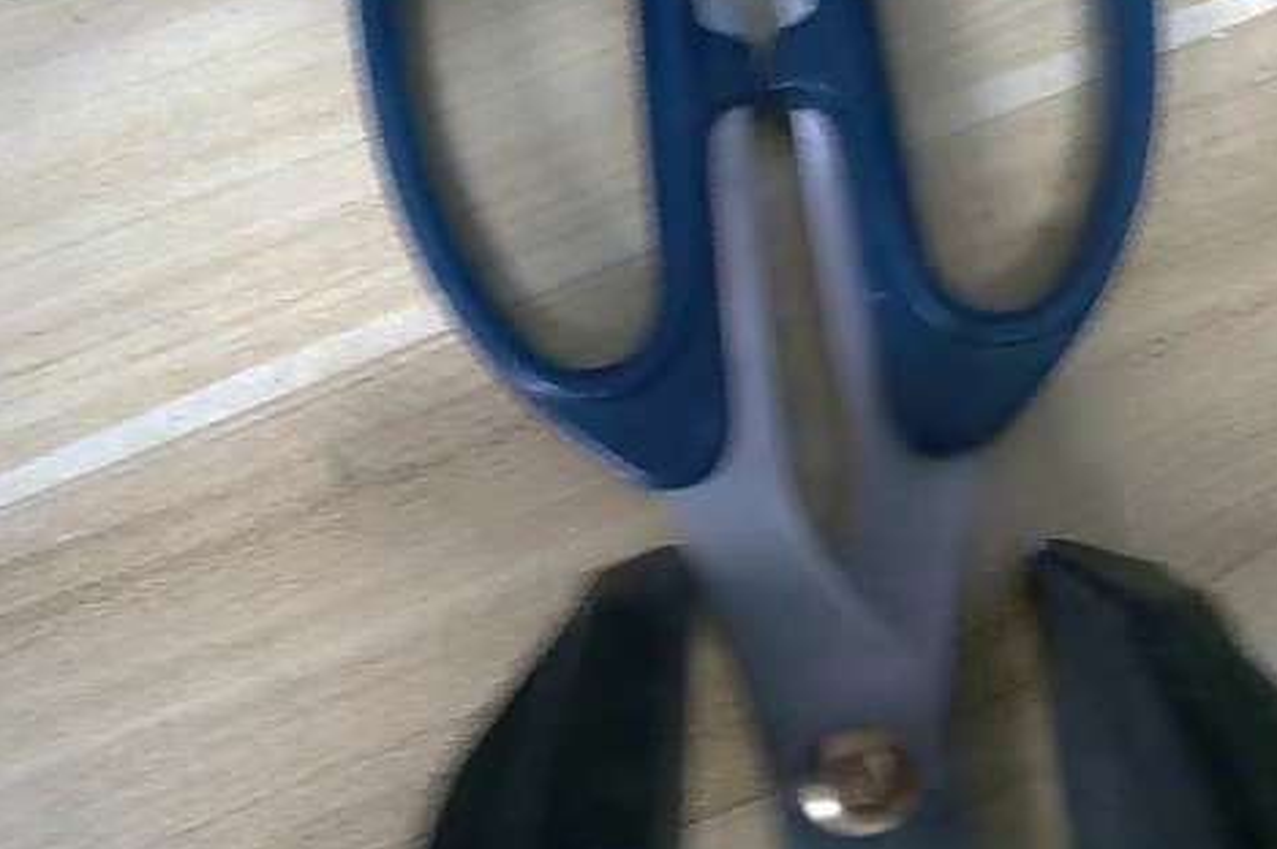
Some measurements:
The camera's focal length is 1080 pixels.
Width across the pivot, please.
1 centimetre
